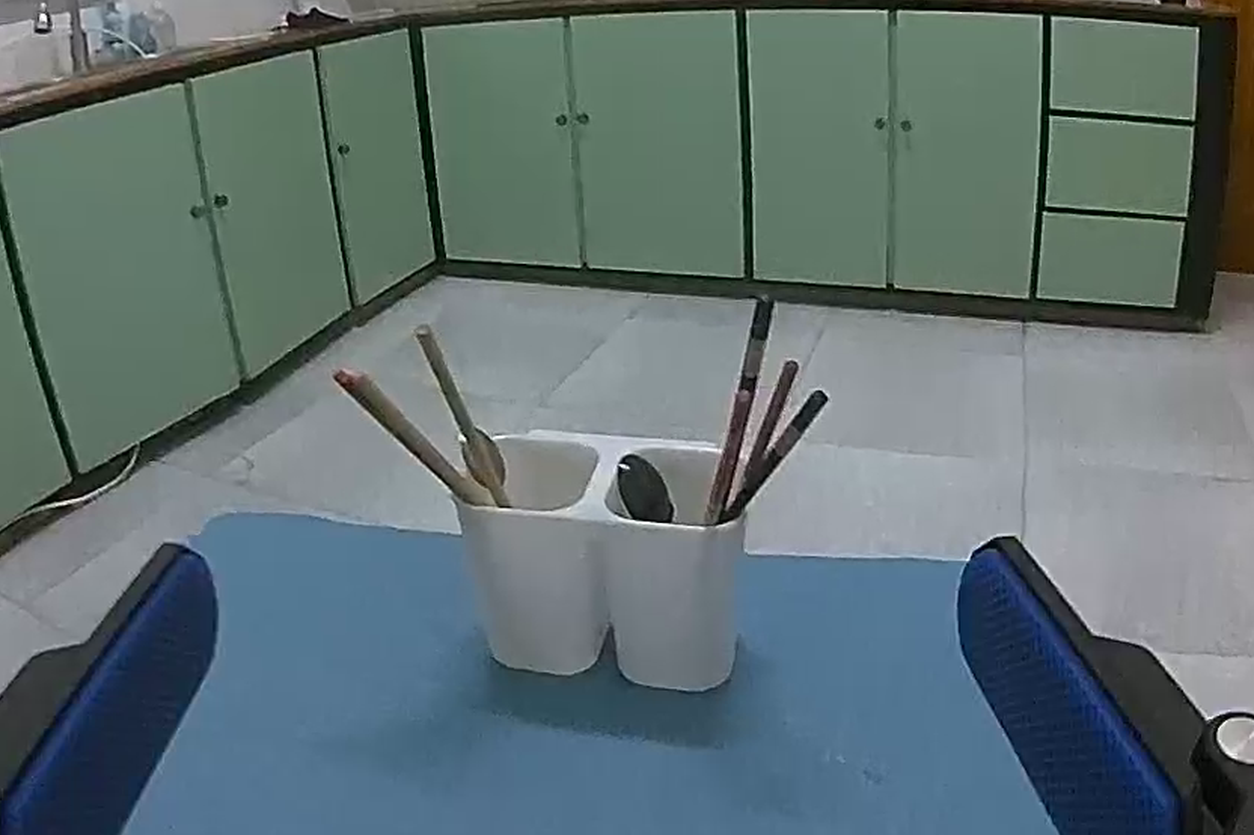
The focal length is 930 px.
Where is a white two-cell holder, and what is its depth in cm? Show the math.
Pixel: (565, 573)
Opposite edges: (464, 548), (736, 571)
Size in pixels = √((736 − 464)² + (571 − 548)²) = 273 px
Real size ≈ 14.1 cm
Depth = focal length × real size ÷ size in pixels = 930 × 14.1 ÷ 273 = 48.0 cm
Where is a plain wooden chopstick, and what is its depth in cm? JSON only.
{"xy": [363, 389], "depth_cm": 41.0}
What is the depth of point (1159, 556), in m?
1.212
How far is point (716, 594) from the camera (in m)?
0.446
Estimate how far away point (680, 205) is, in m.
2.386
